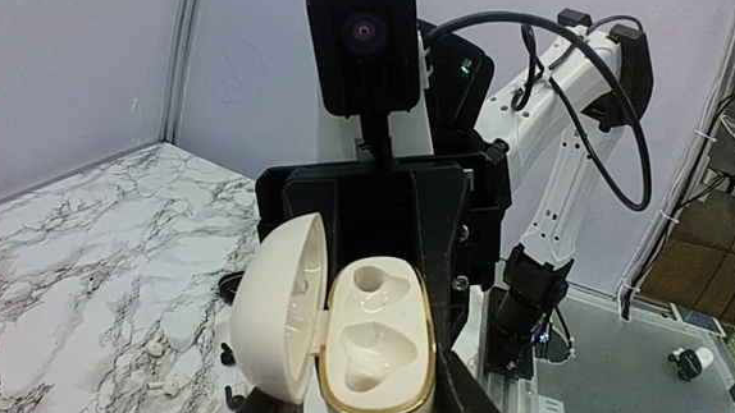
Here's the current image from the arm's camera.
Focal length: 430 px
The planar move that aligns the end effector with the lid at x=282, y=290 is 0.6 inches to the left and 1.3 inches up.
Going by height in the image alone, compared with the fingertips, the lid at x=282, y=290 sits higher.
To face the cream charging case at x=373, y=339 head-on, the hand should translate 0.0 inches to the right and 0.8 inches up.
